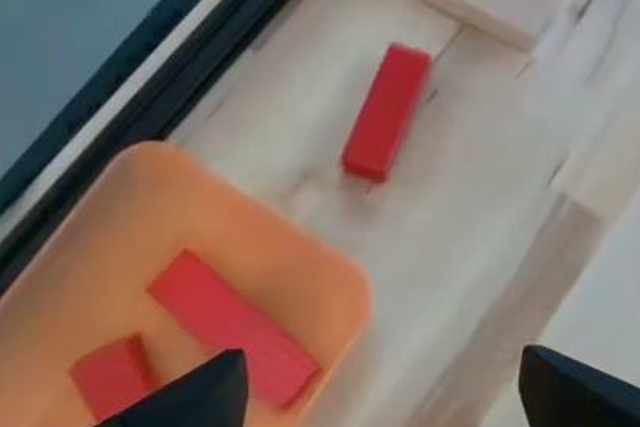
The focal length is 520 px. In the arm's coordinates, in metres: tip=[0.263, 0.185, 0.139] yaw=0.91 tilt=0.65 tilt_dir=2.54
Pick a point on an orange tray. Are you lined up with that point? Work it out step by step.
Orange tray: at (59, 309)
Where the gripper would land, going straight down: (371, 411)
Offset right in the image ≈ -0.143 m
Offset up in the image ≈ 0.044 m
Image right, in the arm's axes = (cos(yaw), sin(yaw)) = (cos(0.91), sin(0.91)) = (0.614, 0.790)
Image up, in the arm's axes = (-sin(yaw), cos(yaw)) = (-0.790, 0.614)
Move = offset right · image right + offset up · image up = -0.143 · (0.614, 0.790) + 0.044 · (-0.790, 0.614) = (-0.123, -0.086) m
Goal = tip + move = (0.263, 0.185) + (-0.123, -0.086) = (0.140, 0.099) m
Distance to move = √((-0.123)² + (-0.086)²) = 0.150 m
Lined up (within 0.02 m)? 0.150 ≥ 0.02, so no
